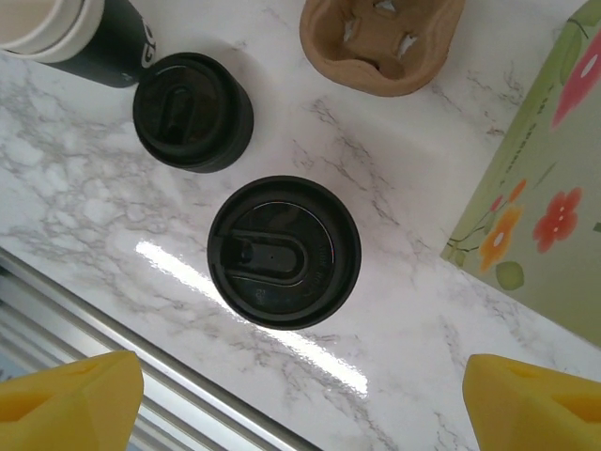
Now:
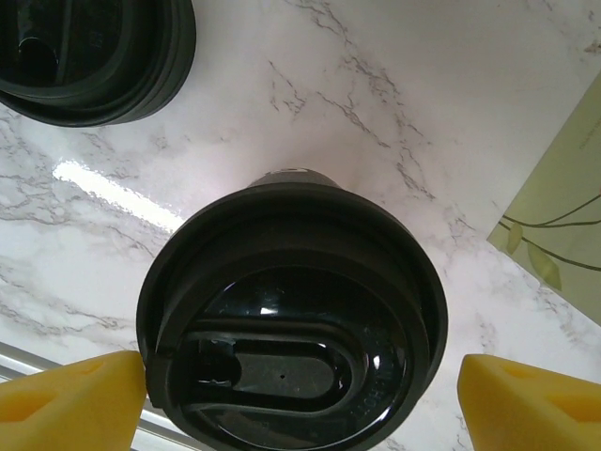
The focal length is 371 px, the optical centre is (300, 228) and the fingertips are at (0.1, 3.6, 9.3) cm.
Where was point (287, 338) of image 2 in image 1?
[276, 236]
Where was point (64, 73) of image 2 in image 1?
[186, 140]
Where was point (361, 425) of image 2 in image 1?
[310, 301]
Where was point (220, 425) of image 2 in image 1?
[242, 289]
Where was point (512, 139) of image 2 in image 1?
[448, 186]
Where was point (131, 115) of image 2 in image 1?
[213, 164]
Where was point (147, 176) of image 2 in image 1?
[217, 205]
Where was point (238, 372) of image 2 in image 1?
[252, 254]
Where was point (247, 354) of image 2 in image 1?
[257, 244]
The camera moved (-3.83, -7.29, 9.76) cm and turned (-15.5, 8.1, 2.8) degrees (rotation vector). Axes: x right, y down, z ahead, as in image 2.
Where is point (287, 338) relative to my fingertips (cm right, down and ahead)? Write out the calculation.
Same point in image 1: (276, 236)
Lens distortion: small
With the camera's turn undone = (276, 236) rotated by (15.5, -8.1, -2.8) degrees = (218, 135)
Parallax in y = 135 − 338 = -203 px
Pixels from centre = 135 − 228 = -93 px
Depth = (focal length × move down − pixels from centre × move ahead) / parallax = (371 × (-7.29) − (-93) × 9.76) / (-203) = (-2704.59 − (-907.68)) / (-203) = -1796.91 / (-203) = 8.9 cm
Right of the camera = (x − centre x) × depth / focal length = (287 − 300) × 8.9 / 371 = -0.3 cm
Down from the camera = (y − centre y) × depth / focal length = (338 − 228) × 8.9 / 371 = 2.6 cm
Offset = (right, down, depth) − fingertips = (-0.3, 2.6, 8.9) − (0.1, 3.6, 9.3) = (-0.4, -1.0, -0.4) cm
Between the fingers? maybe
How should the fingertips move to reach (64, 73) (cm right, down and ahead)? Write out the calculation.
Same point in image 1: (186, 140)
Lens distortion: small
With the camera's turn undone = (186, 140) rotated by (15.5, -8.1, -2.8) degrees = (101, 22)
Parallax in y = 22 − 73 = -51 px
Pixels from centre = 22 − 228 = -206 px
Depth = (focal length × move down − pixels from centre × move ahead) / parallax = (371 × (-7.29) − (-206) × 9.76) / (-51) = (-2704.59 − (-2010.56)) / (-51) = -694.03 / (-51) = 13.6 cm
Right of the camera = (x − centre x) × depth / focal length = (64 − 300) × 13.6 / 371 = -8.7 cm
Down from the camera = (y − centre y) × depth / focal length = (73 − 228) × 13.6 / 371 = -5.7 cm
Offset = (right, down, depth) − fingertips = (-8.7, -5.7, 13.6) − (0.1, 3.6, 9.3) = (-8.8, -9.3, 4.3) cm
Between the fingers? no
